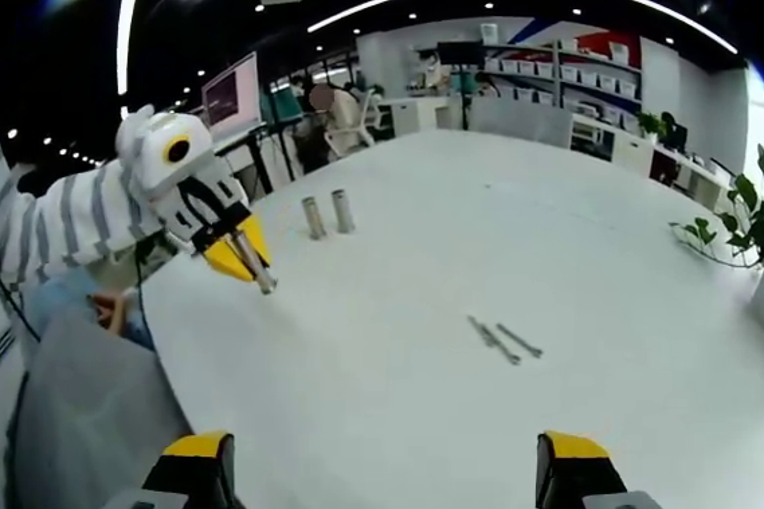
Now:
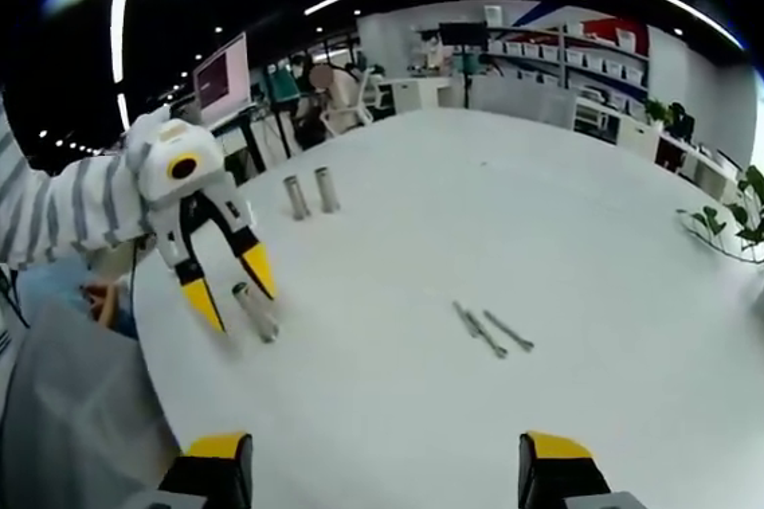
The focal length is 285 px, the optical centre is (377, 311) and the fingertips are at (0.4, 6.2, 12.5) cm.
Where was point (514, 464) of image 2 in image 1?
[532, 463]
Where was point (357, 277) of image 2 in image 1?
[376, 293]
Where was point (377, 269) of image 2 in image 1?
[395, 286]
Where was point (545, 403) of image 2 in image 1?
[555, 405]
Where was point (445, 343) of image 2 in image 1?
[459, 353]
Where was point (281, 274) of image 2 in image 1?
[297, 291]
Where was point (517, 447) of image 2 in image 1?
[535, 447]
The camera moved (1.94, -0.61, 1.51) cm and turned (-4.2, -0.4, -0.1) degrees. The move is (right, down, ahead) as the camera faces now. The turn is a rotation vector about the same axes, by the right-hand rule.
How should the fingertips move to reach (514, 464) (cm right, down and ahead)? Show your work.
In image 1: (532, 463)
Lens distortion: too large to triangulate
Depth by eye ≈ 14.6 cm
Right of the camera ≈ 8.7 cm
Down from the camera ≈ 9.6 cm
From the fingertips = (right, down, depth) − fingertips = (8.7, 9.6, 14.6) − (0.4, 6.2, 12.5) = (8.3, 3.4, 2.1) cm
Would closing now pinch that exact spot? no
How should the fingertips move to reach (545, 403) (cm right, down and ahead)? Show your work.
In image 1: (555, 405)
Lens distortion: too large to triangulate
Depth by eye ≈ 16.7 cm
Right of the camera ≈ 11.8 cm
Down from the camera ≈ 6.4 cm
From the fingertips = (right, down, depth) − fingertips = (11.8, 6.4, 16.7) − (0.4, 6.2, 12.5) = (11.4, 0.2, 4.2) cm
Would closing now pinch that exact spot? no
